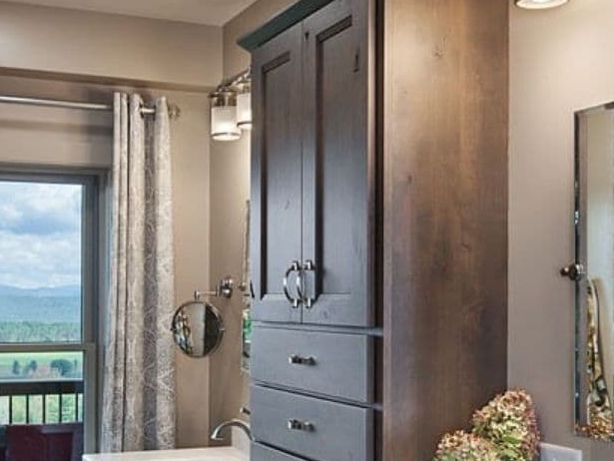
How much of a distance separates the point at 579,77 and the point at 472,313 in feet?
1.83

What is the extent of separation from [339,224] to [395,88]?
33 centimetres

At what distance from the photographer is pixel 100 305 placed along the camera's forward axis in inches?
156

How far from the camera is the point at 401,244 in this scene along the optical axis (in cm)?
212

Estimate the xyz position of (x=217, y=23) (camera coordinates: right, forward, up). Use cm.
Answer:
(-36, 395, 82)

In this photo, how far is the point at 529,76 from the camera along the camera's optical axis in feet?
7.39

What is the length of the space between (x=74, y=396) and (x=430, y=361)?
2.19 metres

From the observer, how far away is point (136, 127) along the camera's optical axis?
12.5 feet

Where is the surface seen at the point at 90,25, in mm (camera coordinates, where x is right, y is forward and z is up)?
(-829, 3759, 781)

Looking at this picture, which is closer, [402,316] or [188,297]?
[402,316]

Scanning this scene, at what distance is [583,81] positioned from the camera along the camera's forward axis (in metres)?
2.10

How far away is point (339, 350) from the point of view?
2257 mm

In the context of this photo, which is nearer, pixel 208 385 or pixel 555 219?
pixel 555 219

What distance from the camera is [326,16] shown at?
2359mm

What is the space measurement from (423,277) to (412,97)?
40 cm

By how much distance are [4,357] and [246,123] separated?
1393 millimetres

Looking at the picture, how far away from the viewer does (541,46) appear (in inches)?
87.5

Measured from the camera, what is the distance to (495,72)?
230cm

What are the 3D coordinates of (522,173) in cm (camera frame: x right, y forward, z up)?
(48, 225, 13)

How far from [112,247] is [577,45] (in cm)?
214

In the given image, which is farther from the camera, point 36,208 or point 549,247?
point 36,208
